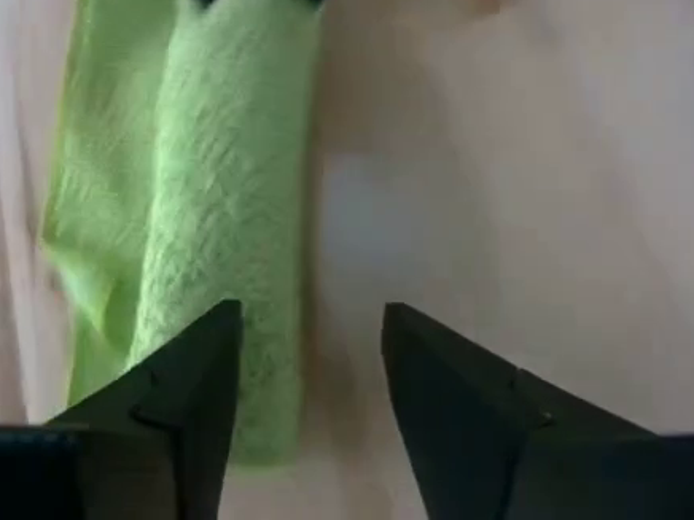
**Question:** The green towel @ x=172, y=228 — depth?
**Answer:** 0.125 m

**Question:** Gripper pointing at the green towel with under 0.02 m of offset from its axis? (yes/no)
**Answer:** no

